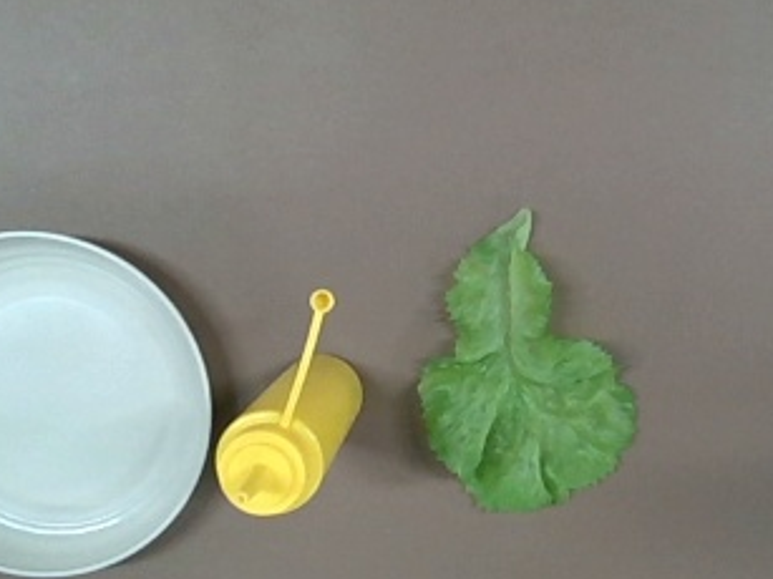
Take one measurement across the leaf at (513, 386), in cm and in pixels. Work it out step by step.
Actual size: about 13.8 cm
Opposite edges: (453, 281), (573, 491)
Size in the image = sqrt((573 - 453)^2 + (491 - 281)^2) = 242 px
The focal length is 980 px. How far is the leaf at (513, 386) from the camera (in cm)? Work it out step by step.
Depth = focal length * actual size / size in the image = 980 * 13.8 / 242 = 55.9 cm
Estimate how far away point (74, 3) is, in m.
0.539
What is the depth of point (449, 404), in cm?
53.9
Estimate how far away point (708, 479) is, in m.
0.567
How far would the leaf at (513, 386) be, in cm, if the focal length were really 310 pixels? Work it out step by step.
Depth = focal length * actual size / size in the image = 310 * 13.8 / 242 = 17.7 cm
